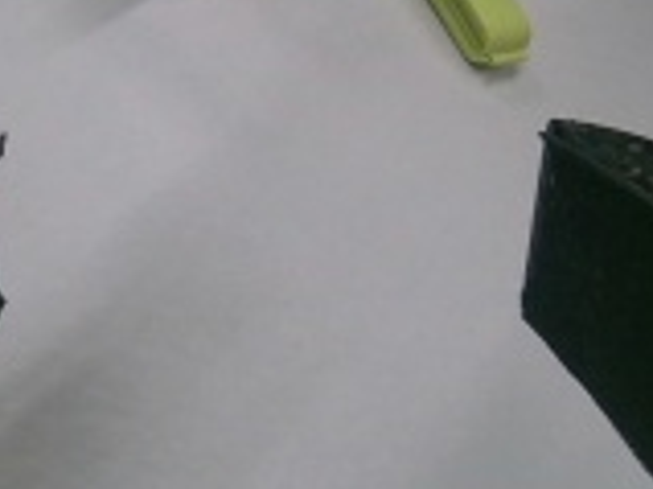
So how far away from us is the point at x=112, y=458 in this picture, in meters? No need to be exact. Roughly 0.14m
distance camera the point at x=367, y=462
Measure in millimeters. Roughly 152mm
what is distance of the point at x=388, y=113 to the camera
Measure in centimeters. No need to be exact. Roughly 19cm
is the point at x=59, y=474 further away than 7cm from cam Yes
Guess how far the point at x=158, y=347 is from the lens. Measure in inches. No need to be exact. Roughly 6in
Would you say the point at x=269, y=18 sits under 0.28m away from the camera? Yes
